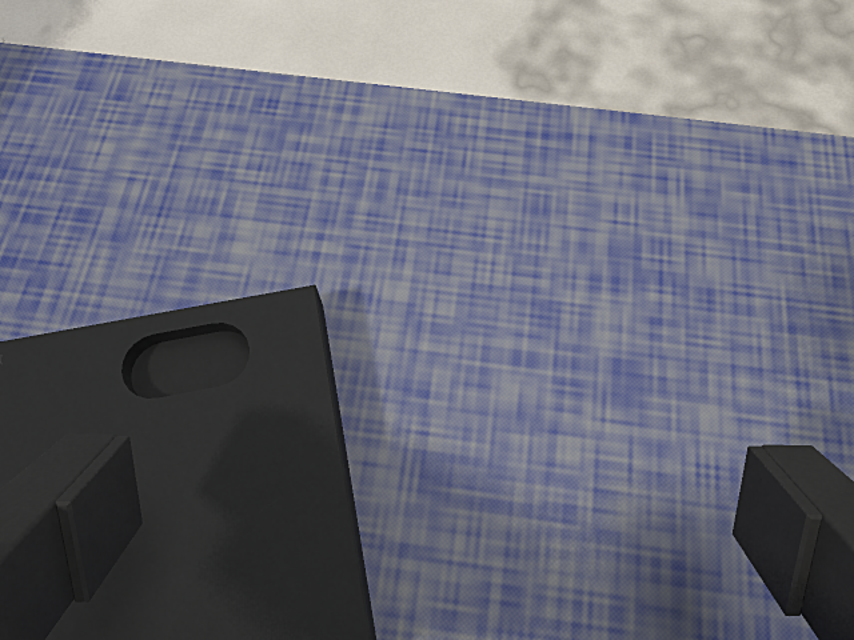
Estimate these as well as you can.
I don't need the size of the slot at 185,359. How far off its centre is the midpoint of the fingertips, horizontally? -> 0.065 meters
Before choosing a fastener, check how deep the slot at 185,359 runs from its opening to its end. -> 0.006 meters
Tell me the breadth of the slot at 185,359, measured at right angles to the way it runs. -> 0.016 meters
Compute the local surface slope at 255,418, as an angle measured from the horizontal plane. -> 0 degrees
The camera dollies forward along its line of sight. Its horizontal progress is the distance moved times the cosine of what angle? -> 68 degrees
